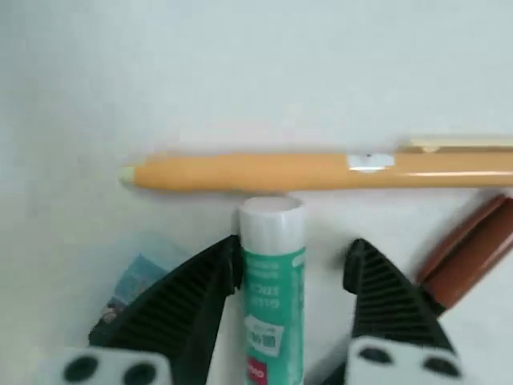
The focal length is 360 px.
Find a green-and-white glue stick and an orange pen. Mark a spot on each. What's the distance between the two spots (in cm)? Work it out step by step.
Green-and-white glue stick: at (272, 281), depth ≈ 12.5 cm
Orange pen: at (321, 172), depth ≈ 11.8 cm
Offset across the image ≈ 4.1 cm
Depth offset = 12.5 - 11.8 = 0.7 cm
Total distance = √(offset across the image² + depth offset²) = √(4.1² + 0.7²) = 4.2 cm
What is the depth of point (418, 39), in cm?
11.5
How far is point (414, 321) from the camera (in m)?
0.090
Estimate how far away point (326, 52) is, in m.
0.116
